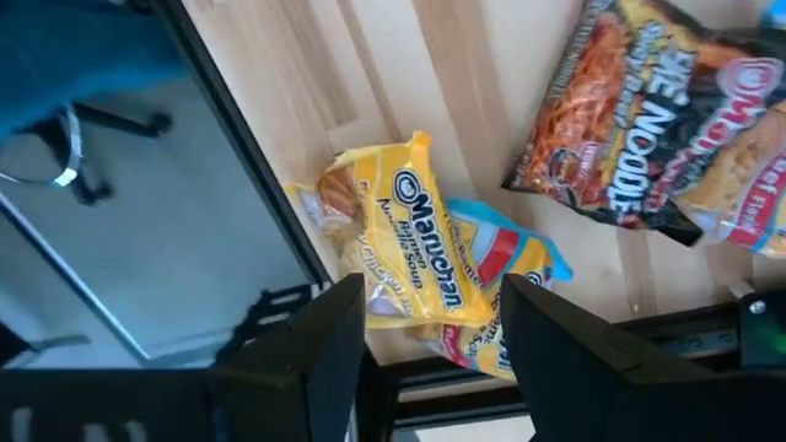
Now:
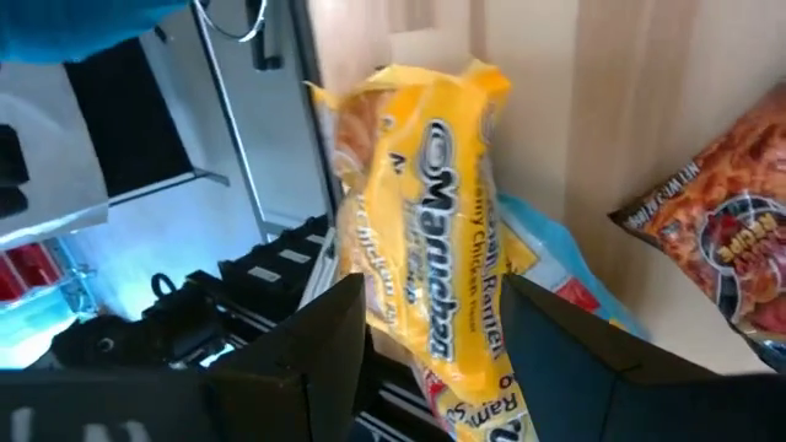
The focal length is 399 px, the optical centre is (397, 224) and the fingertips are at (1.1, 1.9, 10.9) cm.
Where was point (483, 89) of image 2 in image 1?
[422, 144]
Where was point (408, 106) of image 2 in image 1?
[371, 170]
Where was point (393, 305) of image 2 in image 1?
[406, 298]
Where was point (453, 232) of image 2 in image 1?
[438, 226]
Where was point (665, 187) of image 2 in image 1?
[522, 160]
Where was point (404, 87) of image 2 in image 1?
[360, 160]
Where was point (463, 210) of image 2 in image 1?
[438, 211]
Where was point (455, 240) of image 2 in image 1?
[440, 229]
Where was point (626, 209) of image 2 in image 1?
[508, 179]
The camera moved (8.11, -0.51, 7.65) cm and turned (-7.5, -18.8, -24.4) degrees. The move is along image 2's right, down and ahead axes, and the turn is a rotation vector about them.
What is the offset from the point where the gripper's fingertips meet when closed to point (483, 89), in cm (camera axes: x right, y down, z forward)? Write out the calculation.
Match in image 1: (422, 144)
Lens distortion: small
Without the rotation = (422, 144) rotated by (7.5, 18.8, 24.4) degrees = (609, 129)
Disparity in x = 609 - 483 = 126 px
Pixels from centre = 609 - 397 = 212 px
Depth = (focal length * move right - pixels from centre * move ahead) / disparity = (399 * 8.11 - 212 * 7.65) / 126 = (3235.89 - 1621.8) / 126 = 1614.09 / 126 = 12.8 cm
Right of the camera = (x - centre x) * depth / focal length = (483 - 397) * 12.8 / 399 = 2.8 cm
Down from the camera = (y - centre y) * depth / focal length = (89 - 224) * 12.8 / 399 = -4.3 cm
Offset = (right, down, depth) - fingertips = (2.8, -4.3, 12.8) - (1.1, 1.9, 10.9) = (1.7, -6.2, 1.9) cm
Between the fingers? no
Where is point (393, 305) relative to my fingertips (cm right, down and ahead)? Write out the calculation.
Match in image 1: (406, 298)
Lens distortion: small
Without the rotation = (406, 298) rotated by (7.5, 18.8, 24.4) degrees = (515, 274)
Disparity in x = 515 - 393 = 122 px
Pixels from centre = 515 - 397 = 118 px
Depth = (focal length * move right - pixels from centre * move ahead) / disparity = (399 * 8.11 - 118 * 7.65) / 122 = (3235.89 - 902.7) / 122 = 2333.19 / 122 = 19.1 cm
Right of the camera = (x - centre x) * depth / focal length = (393 - 397) * 19.1 / 399 = -0.2 cm
Down from the camera = (y - centre y) * depth / focal length = (305 - 224) * 19.1 / 399 = 3.9 cm
Offset = (right, down, depth) - fingertips = (-0.2, 3.9, 19.1) - (1.1, 1.9, 10.9) = (-1.3, 2.0, 8.2) cm
Between the fingers? no
